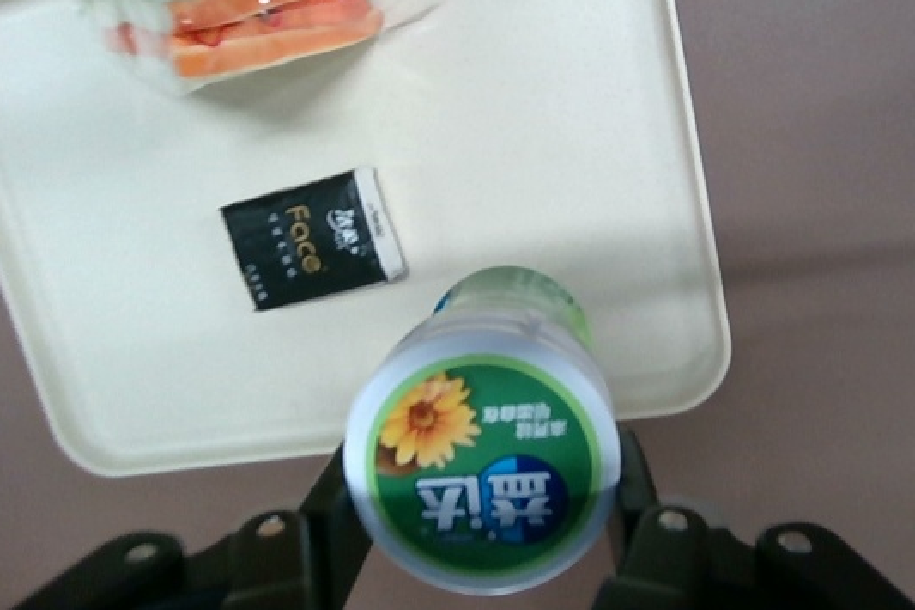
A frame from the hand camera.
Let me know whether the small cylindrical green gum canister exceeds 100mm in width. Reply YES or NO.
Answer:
NO
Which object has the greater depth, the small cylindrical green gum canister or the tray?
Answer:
The tray lies farther out.
